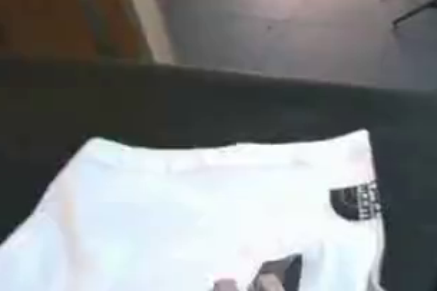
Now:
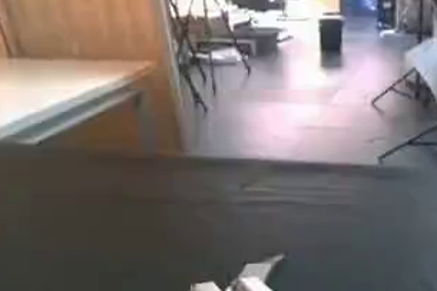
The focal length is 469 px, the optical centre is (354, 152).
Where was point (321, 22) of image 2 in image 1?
out of view
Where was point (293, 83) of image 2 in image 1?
out of view
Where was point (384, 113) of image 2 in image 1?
out of view
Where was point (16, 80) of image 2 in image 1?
out of view
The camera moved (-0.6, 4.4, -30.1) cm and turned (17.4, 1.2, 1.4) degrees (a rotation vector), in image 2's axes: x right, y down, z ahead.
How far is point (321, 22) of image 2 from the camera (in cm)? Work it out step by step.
Same point in image 1: out of view, so can't triangulate
Depth: about 545.4 cm
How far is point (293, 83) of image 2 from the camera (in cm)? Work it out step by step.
Same point in image 1: out of view, so can't triangulate
Depth: about 432.0 cm
